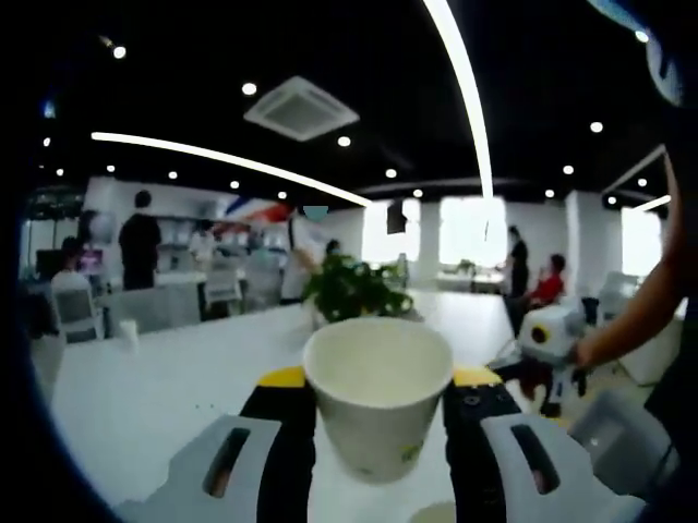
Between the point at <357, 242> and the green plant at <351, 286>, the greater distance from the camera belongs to the point at <357, 242>.
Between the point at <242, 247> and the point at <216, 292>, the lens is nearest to the point at <216, 292>.
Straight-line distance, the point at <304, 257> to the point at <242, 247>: 4.16m.
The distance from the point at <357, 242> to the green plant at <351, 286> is 5.70m.
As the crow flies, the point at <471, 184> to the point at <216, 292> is 4.83m.
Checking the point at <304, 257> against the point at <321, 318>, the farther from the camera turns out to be the point at <304, 257>.
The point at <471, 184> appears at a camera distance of 4.29m.
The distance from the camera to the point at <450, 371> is 0.08m.
